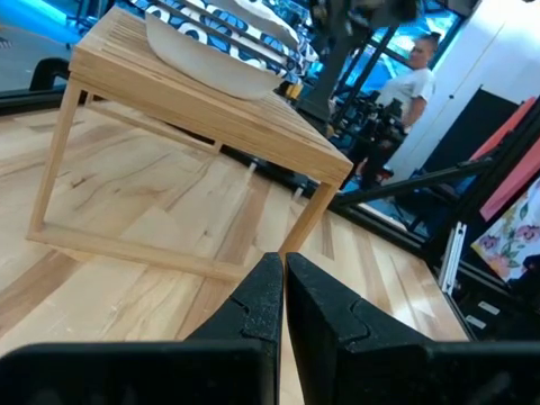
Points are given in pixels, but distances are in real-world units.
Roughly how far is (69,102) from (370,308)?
0.279 metres

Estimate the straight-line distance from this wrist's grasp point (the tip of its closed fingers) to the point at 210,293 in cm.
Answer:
28.1

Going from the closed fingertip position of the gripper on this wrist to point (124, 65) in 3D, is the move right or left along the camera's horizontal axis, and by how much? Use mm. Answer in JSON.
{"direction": "left", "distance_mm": 112}

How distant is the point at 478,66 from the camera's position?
15.558 feet

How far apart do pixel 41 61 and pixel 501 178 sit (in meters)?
0.891

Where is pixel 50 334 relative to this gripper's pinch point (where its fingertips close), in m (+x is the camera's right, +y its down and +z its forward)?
(-0.162, 0.075, 0.139)

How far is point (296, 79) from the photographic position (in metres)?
0.358

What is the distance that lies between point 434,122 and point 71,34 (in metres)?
4.991

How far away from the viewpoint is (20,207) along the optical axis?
1.116 feet

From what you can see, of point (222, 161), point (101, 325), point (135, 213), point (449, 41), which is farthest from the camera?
point (449, 41)

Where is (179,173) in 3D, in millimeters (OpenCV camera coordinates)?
(-147, -46, 582)

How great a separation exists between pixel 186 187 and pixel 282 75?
27.3cm

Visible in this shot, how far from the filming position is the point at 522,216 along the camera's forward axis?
3.185m

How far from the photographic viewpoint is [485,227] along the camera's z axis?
11.548 ft

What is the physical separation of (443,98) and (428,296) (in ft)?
16.389

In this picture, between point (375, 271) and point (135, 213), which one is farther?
point (375, 271)

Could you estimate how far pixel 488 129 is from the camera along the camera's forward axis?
4448 millimetres

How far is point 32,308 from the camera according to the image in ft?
0.848

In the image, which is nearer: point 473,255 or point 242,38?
point 242,38

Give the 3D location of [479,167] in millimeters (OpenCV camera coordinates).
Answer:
(408, -69, 730)

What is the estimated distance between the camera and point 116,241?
36.0 cm

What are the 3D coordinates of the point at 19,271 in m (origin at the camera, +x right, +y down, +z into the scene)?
(-0.202, 0.056, 0.279)

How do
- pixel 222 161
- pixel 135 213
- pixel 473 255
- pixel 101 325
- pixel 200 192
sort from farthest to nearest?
pixel 473 255 → pixel 222 161 → pixel 200 192 → pixel 135 213 → pixel 101 325

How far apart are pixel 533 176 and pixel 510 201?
284 mm

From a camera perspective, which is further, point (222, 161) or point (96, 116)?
point (222, 161)

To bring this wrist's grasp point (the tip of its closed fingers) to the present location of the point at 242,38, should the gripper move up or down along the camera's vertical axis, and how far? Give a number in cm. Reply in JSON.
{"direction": "up", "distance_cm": 15.5}

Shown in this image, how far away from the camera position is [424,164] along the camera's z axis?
4.970 metres
